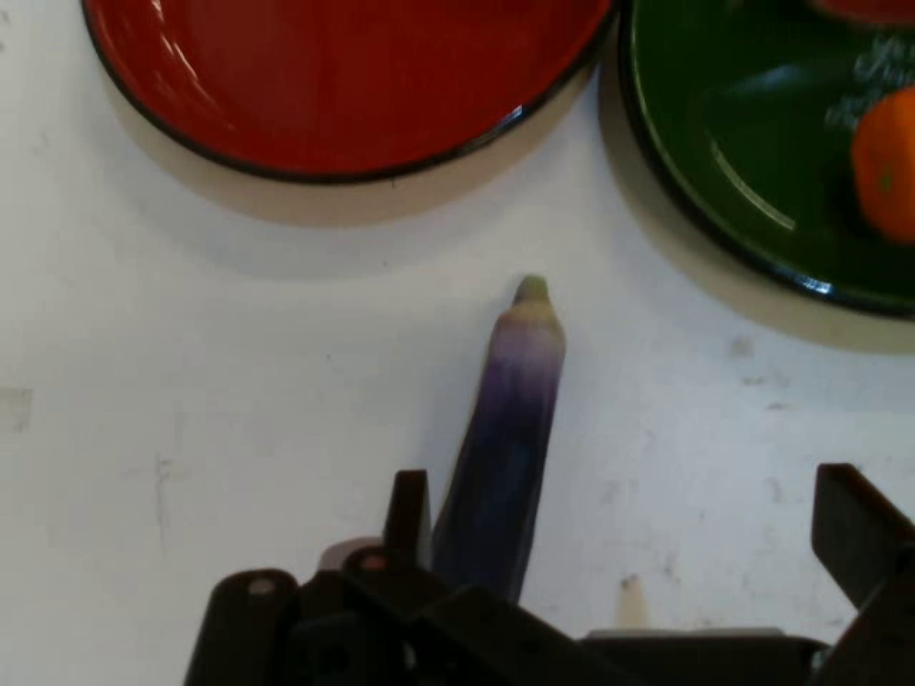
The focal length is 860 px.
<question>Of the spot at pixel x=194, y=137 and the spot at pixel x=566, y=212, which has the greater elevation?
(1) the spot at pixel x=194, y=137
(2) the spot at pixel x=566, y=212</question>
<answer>(1) the spot at pixel x=194, y=137</answer>
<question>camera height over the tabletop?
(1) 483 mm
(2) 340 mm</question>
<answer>(2) 340 mm</answer>
